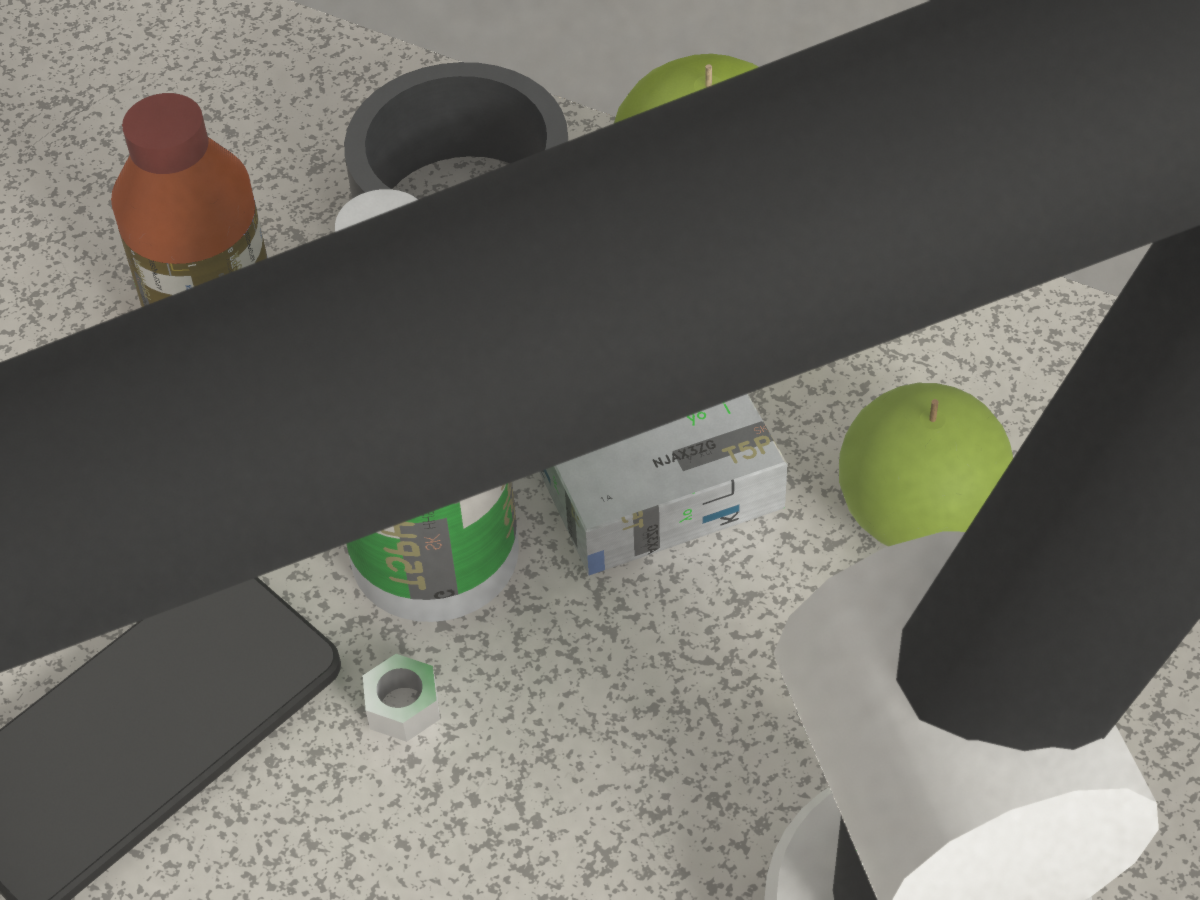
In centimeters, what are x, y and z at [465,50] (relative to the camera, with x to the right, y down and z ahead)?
(-11.8, -35.0, 193.2)

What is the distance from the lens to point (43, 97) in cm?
101.3

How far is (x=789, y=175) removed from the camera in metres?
0.426

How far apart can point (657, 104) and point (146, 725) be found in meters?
0.318

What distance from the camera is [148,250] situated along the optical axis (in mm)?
845

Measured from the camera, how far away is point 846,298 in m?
0.433

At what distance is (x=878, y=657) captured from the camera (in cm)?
61.3

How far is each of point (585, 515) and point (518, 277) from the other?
39.5 cm

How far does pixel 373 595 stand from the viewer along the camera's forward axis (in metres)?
0.831

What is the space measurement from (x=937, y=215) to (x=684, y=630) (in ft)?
1.367

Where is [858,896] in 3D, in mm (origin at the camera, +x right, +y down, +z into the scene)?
(80, 137, 679)

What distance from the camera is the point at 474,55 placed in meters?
1.928

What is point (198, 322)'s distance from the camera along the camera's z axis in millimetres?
446

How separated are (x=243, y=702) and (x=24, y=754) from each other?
0.261ft

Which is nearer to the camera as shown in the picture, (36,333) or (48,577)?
(48,577)

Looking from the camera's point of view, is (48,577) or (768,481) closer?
(48,577)

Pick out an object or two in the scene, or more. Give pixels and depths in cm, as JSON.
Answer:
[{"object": "nut", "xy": [395, 679], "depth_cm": 80.8}]

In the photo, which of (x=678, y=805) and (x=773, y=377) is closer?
(x=773, y=377)
